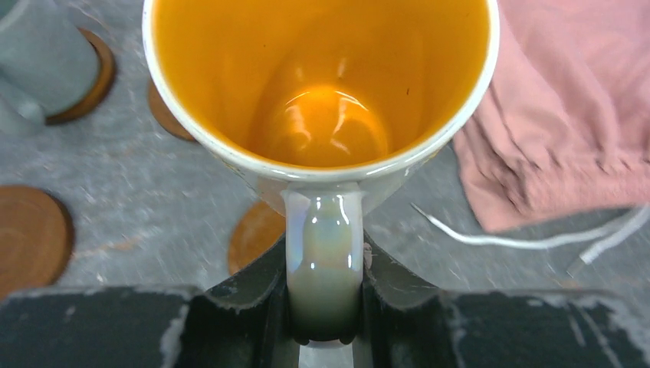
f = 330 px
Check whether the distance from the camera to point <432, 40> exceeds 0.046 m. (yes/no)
yes
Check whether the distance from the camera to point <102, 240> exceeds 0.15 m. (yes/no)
yes
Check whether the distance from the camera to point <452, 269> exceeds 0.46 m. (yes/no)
no
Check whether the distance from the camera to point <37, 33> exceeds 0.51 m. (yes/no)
no
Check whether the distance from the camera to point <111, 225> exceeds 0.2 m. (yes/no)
yes
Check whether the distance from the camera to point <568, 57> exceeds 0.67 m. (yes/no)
no
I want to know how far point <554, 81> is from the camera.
0.287 m
